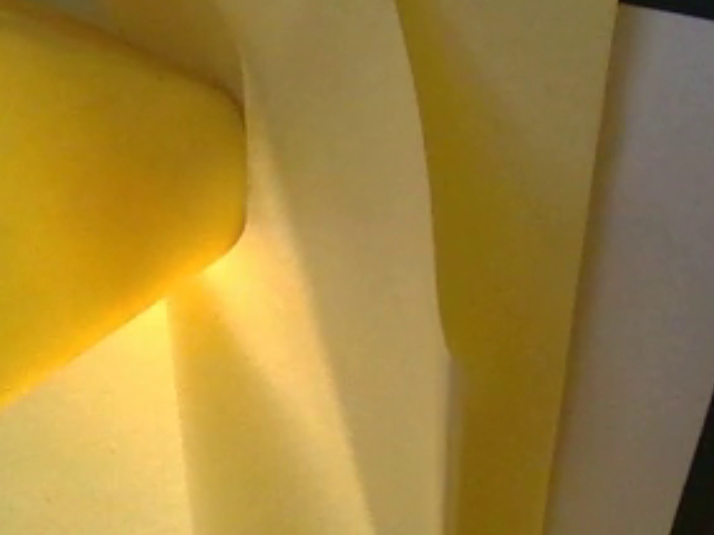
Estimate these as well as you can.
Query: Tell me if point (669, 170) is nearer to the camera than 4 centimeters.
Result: no
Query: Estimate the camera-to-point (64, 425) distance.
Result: 12.7 centimeters
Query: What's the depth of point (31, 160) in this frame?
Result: 7.8 centimeters
